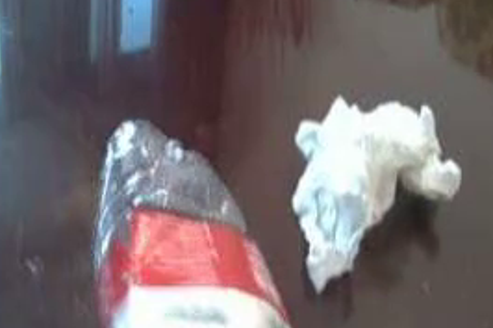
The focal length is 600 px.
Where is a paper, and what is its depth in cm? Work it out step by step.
Position in the image: (362, 154)
Opposite edges: (297, 216), (433, 120)
Span in pixels = √((433 - 297)² + (216 - 120)²) = 166 px
Physical span ≈ 8.6 cm
Distance from the camera = focal length × physical span / span in pixels = 600 × 8.6 / 166 = 31.1 cm
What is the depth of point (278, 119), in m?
0.41
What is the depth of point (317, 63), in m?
0.49
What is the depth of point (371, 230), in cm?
33.0
